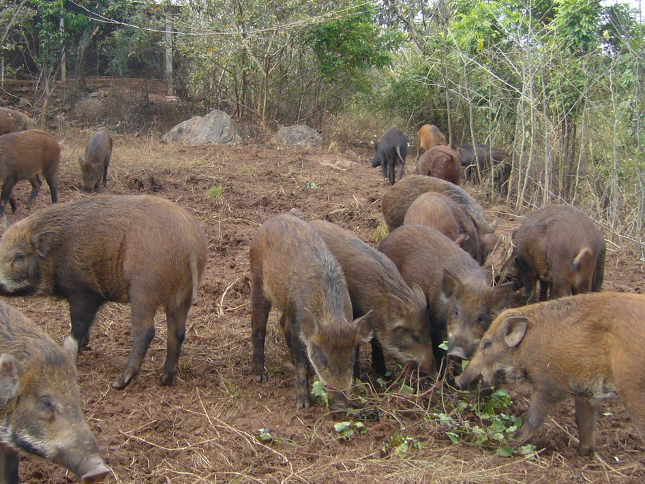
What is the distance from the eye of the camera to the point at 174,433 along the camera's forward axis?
13.2 feet

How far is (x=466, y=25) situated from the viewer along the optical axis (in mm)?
13972

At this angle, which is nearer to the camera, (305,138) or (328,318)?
(328,318)

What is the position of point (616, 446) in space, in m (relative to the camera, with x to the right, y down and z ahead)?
(1.71, 1.19, 4.45)

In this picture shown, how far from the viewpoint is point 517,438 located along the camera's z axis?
435cm

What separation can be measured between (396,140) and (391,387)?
332 inches

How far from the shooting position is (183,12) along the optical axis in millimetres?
18112

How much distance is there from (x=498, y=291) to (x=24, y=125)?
1037 cm

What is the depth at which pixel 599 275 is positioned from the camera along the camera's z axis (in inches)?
249

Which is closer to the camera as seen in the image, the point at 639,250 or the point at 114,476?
the point at 114,476

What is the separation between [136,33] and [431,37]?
10357mm

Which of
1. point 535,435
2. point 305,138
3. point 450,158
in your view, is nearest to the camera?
point 535,435

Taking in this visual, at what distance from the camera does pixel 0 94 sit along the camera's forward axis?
58.1 ft

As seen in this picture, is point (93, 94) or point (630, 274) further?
point (93, 94)

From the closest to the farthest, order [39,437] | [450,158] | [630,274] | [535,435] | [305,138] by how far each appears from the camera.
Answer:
[39,437]
[535,435]
[630,274]
[450,158]
[305,138]

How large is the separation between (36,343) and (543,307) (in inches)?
117

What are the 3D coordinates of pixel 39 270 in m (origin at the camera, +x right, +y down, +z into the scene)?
(-1.96, 0.20, 4.82)

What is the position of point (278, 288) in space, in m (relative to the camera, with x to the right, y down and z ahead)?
(-0.30, 0.31, 4.82)

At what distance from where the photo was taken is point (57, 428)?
291 cm

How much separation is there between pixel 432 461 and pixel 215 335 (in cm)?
218

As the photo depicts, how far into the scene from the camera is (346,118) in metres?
20.7

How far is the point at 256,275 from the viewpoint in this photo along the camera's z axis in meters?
5.06

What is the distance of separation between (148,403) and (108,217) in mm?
1317
